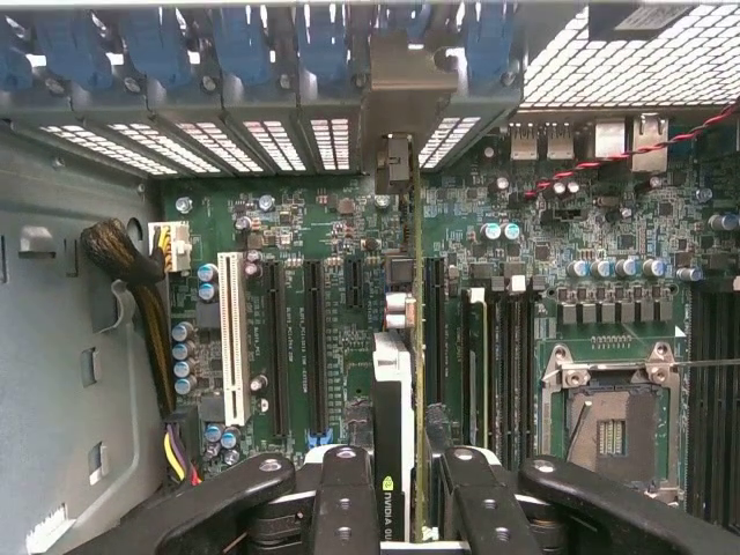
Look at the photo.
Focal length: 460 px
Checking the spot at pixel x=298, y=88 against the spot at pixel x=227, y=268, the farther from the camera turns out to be the spot at pixel x=227, y=268.
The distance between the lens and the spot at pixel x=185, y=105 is 4.8 in.
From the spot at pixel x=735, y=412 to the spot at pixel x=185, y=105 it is 11.8 in.
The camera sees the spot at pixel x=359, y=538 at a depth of 2.8 in.
